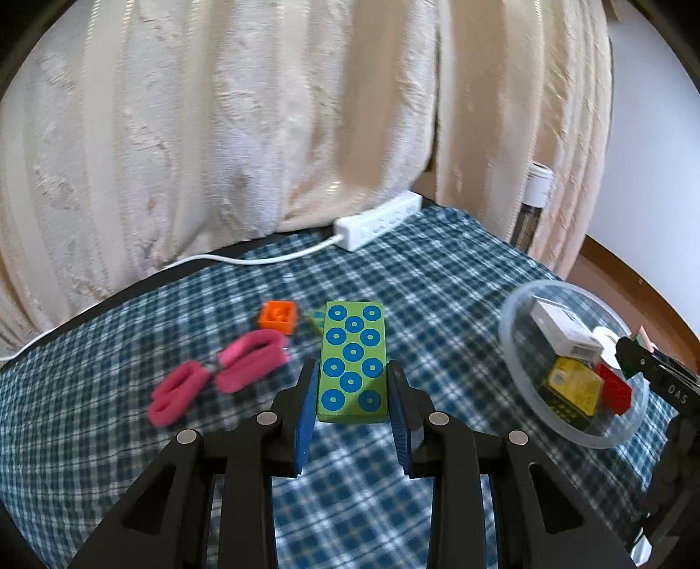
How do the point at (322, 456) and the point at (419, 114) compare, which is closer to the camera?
point at (322, 456)

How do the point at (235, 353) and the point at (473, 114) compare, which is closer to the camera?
point at (235, 353)

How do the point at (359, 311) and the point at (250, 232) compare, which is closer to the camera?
point at (359, 311)

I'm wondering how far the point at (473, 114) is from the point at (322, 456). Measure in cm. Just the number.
61.1

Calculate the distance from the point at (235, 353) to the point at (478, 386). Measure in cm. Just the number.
23.1

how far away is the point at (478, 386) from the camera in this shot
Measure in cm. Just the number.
22.2

